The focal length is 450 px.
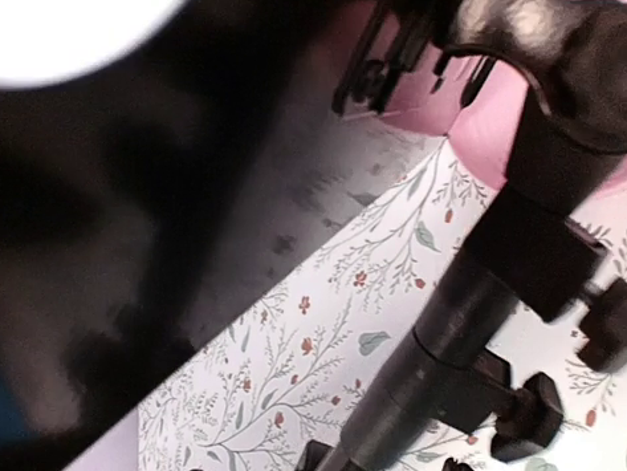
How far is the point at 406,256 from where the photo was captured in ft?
1.061

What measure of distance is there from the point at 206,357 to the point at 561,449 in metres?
0.452

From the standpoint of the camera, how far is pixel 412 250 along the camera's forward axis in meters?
0.319

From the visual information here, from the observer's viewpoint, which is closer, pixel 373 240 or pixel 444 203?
pixel 444 203

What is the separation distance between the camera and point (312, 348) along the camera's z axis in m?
0.379

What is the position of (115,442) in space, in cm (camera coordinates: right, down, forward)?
(-37.1, 38.0, 72.6)

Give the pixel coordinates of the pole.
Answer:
(454, 328)

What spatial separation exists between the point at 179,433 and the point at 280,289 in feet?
0.918

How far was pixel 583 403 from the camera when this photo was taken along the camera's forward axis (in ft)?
0.605

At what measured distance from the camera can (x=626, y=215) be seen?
0.642ft

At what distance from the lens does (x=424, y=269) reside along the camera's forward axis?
305mm

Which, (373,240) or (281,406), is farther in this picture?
(281,406)

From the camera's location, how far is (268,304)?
460 mm

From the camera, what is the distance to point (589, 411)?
181 millimetres

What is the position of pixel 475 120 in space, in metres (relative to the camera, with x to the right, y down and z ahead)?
(0.110, -0.080, 0.291)

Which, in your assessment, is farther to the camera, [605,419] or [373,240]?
[373,240]

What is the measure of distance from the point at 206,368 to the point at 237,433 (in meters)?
0.129

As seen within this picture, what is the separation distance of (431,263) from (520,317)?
0.266 ft
